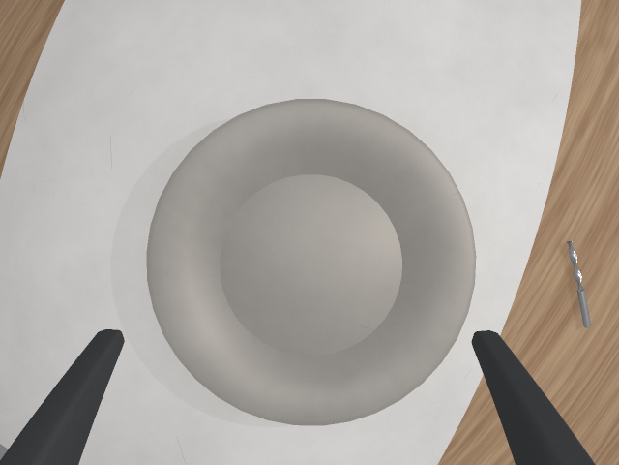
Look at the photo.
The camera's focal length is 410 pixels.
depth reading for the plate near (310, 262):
21.8 cm
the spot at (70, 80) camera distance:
21.9 cm
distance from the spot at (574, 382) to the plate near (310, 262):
19.8 cm
